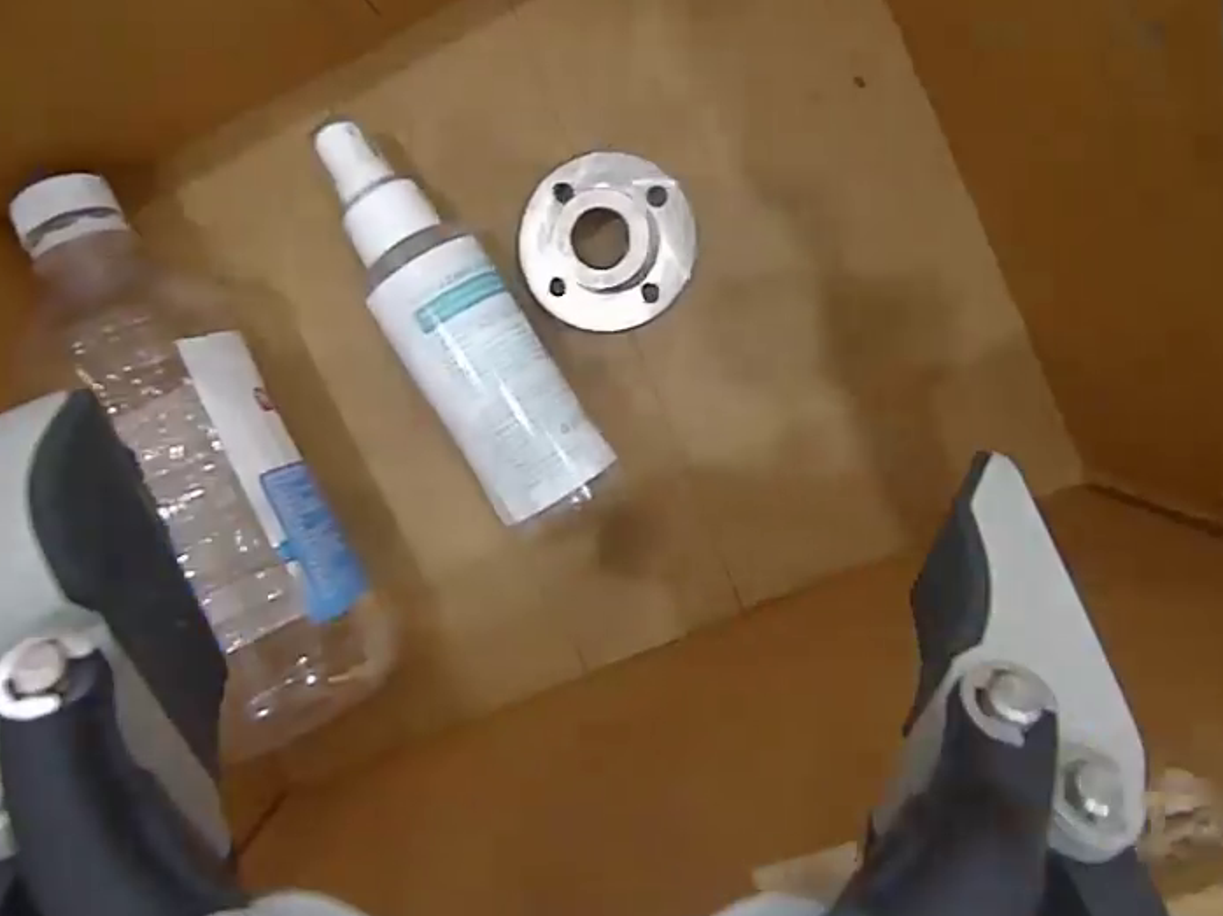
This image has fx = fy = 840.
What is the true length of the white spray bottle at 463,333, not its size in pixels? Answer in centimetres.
Estimated 14.0 cm.
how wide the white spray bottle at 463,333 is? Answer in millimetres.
Somewhere near 38 mm.
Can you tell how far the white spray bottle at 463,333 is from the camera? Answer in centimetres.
Looks like 24.2 cm.
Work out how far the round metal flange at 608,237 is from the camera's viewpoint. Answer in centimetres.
About 26.8 cm from the camera.
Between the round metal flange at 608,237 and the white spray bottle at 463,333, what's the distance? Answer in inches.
roughly 2.4 in
